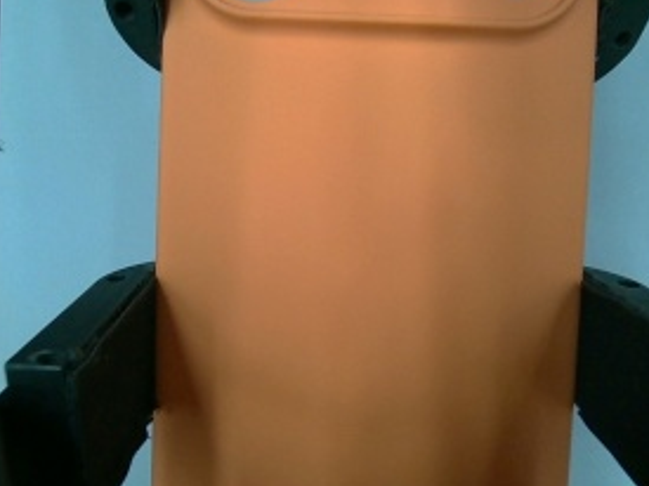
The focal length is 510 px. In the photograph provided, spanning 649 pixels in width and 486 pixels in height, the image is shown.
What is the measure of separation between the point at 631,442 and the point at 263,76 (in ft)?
0.24

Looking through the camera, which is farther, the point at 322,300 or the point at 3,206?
the point at 3,206

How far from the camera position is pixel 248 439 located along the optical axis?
78mm

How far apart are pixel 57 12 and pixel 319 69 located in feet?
0.44

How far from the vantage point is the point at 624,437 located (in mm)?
71

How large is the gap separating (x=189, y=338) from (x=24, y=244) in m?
0.11

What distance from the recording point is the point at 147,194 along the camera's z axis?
0.16 m

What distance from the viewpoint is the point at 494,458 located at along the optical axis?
0.261ft

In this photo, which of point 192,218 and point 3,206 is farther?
point 3,206

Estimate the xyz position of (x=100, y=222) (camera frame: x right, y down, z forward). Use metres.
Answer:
(-0.071, -0.006, 0.161)

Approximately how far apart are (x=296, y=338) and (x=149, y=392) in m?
0.02

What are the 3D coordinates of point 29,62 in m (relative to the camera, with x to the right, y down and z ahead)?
(-0.096, -0.059, 0.165)

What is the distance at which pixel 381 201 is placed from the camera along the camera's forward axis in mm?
78

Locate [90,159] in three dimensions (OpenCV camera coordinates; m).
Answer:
(-0.075, -0.027, 0.163)

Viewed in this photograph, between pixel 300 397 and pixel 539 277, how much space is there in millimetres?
41

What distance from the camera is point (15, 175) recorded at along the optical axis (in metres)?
0.16

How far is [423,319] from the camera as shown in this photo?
79mm

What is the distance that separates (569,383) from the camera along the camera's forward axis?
0.08 meters

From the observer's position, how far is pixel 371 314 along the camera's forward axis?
7.9cm

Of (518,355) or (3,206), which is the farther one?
(3,206)

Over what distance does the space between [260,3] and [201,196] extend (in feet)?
0.10
